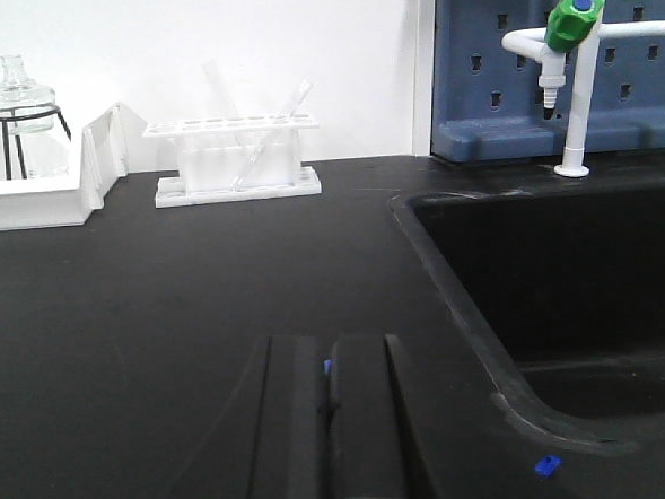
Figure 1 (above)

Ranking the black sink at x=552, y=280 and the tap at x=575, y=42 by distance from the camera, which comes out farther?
It would be the black sink.
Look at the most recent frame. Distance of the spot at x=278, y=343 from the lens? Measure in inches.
Depth: 4.3 inches.
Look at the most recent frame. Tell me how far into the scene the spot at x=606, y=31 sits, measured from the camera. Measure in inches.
I'd say 27.2 inches.
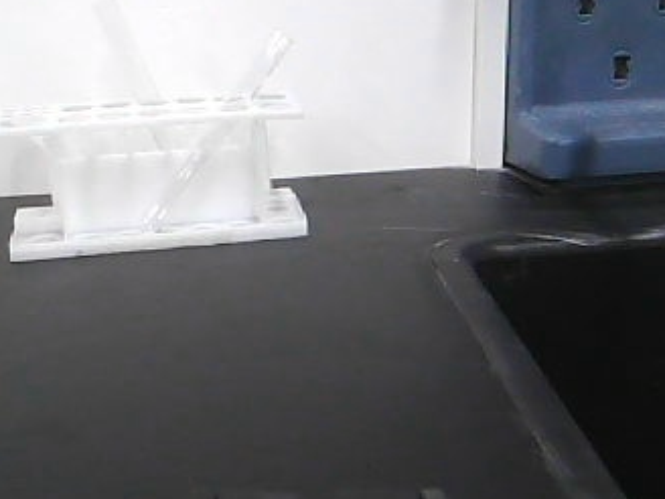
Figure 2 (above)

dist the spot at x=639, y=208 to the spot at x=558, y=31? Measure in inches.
Just about 7.0 inches.
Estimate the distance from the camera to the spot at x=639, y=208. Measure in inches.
Somewhere near 30.4 inches.
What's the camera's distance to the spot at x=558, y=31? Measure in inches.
Close to 33.6 inches.
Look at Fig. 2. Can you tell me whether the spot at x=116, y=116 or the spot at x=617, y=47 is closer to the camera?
Going with the spot at x=116, y=116.
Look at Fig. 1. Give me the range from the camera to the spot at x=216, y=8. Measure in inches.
Roughly 30.5 inches.
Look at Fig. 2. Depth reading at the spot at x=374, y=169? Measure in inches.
It's about 35.4 inches away.
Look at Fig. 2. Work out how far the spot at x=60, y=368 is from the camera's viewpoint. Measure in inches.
The spot at x=60, y=368 sits about 22.0 inches away.
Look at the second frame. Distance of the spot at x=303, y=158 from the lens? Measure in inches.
Roughly 35.0 inches from the viewpoint.
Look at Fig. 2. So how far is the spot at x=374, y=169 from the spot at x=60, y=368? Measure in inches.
I get 16.2 inches.
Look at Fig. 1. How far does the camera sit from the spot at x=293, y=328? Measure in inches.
18.1 inches, roughly.
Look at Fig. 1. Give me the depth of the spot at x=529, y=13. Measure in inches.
About 31.9 inches.
